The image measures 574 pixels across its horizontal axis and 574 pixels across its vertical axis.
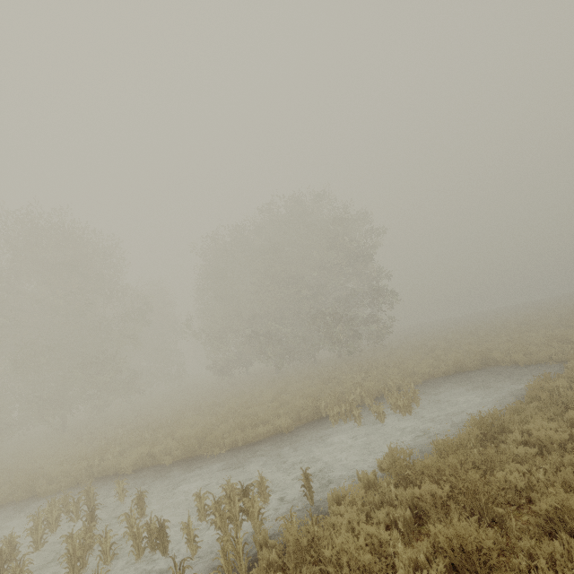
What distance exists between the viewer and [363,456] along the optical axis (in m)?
8.31

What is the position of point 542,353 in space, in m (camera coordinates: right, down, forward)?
(11.65, 3.05, 13.10)

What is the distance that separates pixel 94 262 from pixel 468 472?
29.2 meters

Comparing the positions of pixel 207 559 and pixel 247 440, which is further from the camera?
pixel 247 440

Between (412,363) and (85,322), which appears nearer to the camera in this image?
(412,363)

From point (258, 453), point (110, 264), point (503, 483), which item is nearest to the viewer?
point (503, 483)

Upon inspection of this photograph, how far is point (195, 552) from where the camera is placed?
569 cm

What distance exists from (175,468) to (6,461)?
1504cm

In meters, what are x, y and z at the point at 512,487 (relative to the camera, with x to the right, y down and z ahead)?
(3.96, 3.52, 5.04)

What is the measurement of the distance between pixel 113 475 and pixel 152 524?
7.01 metres

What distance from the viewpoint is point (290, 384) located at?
68.7 ft

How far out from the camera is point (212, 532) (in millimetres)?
6512

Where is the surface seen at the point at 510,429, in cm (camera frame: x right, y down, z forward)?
(548, 348, 702)

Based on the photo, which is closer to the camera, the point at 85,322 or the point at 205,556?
the point at 205,556

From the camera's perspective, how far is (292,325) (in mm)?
27219

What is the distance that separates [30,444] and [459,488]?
2776 centimetres

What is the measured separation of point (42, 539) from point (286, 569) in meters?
8.18

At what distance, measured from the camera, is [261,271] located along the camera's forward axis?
91.7ft

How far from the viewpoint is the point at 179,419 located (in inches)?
693

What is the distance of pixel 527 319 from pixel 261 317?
75.9 feet

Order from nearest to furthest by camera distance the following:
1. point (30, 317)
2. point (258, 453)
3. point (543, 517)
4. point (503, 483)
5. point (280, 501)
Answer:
point (543, 517) < point (503, 483) < point (280, 501) < point (258, 453) < point (30, 317)

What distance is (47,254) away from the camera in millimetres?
22156
